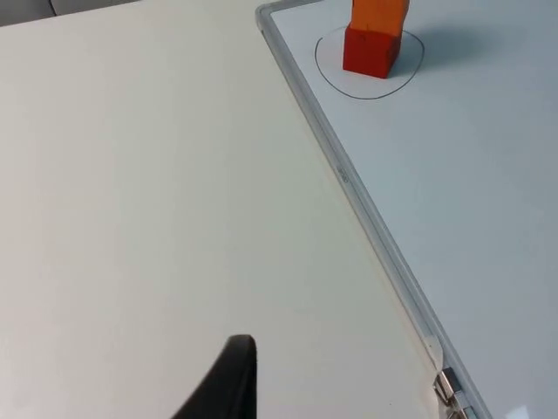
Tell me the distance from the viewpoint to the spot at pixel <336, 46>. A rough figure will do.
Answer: 630 millimeters from the camera.
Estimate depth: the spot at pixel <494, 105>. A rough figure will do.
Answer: I'd estimate 559 millimeters.
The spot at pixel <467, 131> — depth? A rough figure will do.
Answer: Roughly 538 millimeters from the viewpoint.
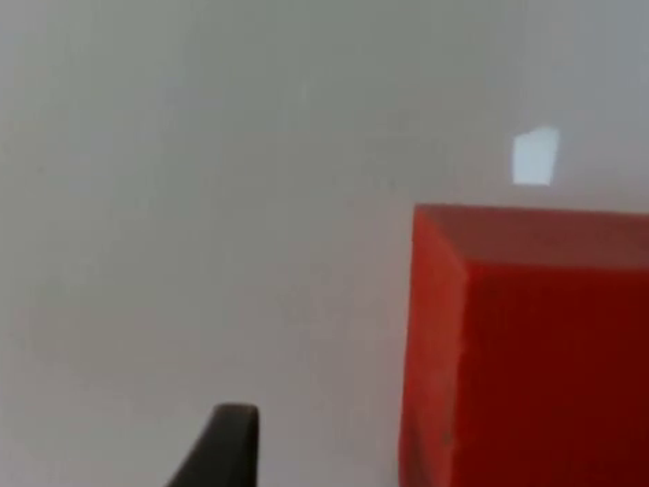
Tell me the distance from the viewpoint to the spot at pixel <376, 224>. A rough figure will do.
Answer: 154 millimeters from the camera.
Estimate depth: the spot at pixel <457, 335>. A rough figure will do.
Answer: I'd estimate 104 millimeters.
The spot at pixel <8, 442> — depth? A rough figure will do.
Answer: Roughly 163 millimeters from the viewpoint.
